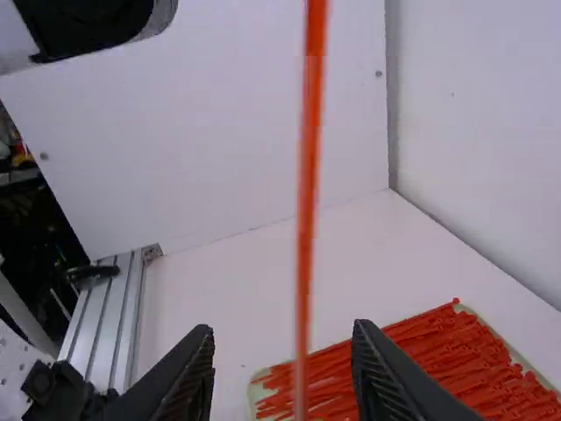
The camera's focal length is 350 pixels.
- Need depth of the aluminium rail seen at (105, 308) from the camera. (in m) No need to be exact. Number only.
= 0.65
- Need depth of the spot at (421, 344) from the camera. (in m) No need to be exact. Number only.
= 0.51
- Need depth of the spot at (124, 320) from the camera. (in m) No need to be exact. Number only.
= 0.62
